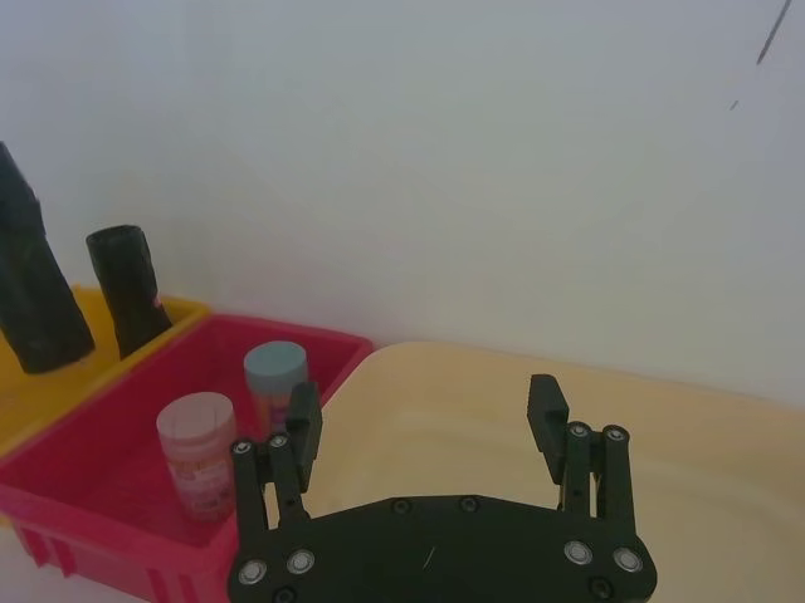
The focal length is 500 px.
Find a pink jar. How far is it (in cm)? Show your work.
Position in the image: (196, 427)
Edges: (196, 393), (196, 519)
Span in the image = 519 − 393 = 126 px
Real span ≈ 8.8 cm
Distance = focal length × real span / span in the image = 500 × 8.8 / 126 = 34.9 cm
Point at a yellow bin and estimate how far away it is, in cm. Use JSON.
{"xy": [34, 401], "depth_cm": 46.8}
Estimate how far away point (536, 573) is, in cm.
9.7
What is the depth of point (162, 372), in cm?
43.1
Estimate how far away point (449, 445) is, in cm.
42.4
